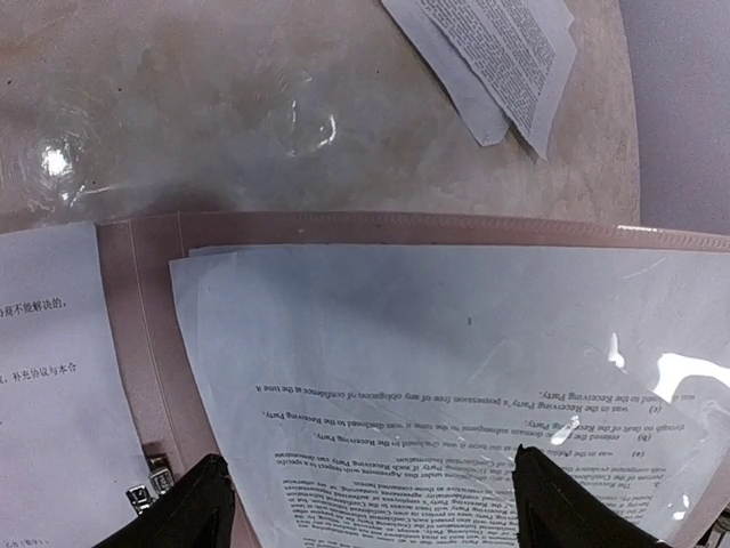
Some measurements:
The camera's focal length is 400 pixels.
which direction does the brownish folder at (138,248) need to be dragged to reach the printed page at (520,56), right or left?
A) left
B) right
B) right

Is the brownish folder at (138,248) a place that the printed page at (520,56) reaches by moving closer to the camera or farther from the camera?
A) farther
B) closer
B) closer

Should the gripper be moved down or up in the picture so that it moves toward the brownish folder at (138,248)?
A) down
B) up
B) up

